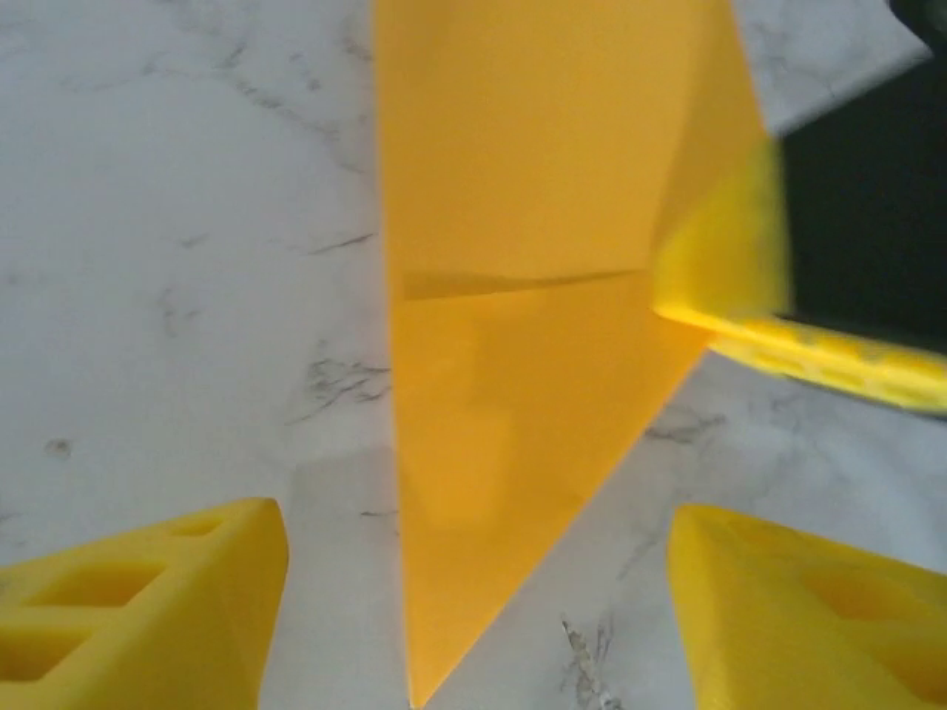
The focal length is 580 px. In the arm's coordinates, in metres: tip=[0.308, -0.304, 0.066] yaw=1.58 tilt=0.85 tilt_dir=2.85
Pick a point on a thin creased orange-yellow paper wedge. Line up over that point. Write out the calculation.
Thin creased orange-yellow paper wedge: pixel (554, 132)
Going straight down, the gripper lands at: (410, 528)
Error right in the image ≈ 0.038 m
Error up in the image ≈ 0.119 m
Image right, in the arm's axes = (cos(yaw), sin(yaw)) = (cos(1.58), sin(1.58)) = (-0.009, 1.000)
Image up, in the arm's axes = (-sin(yaw), cos(yaw)) = (-1.000, -0.009)
Move = error right · image right + error up · image up = 0.038 · (-0.009, 1.000) + 0.119 · (-1.000, -0.009) = (-0.119, 0.037) m
New position = tip + move = (0.308, -0.304) + (-0.119, 0.037) = (0.189, -0.267) m
Distance to move = √((-0.119)² + 0.037²) = 0.125 m
Lined up to begin with (within 0.02 m)? 0.125 ≥ 0.02, so no
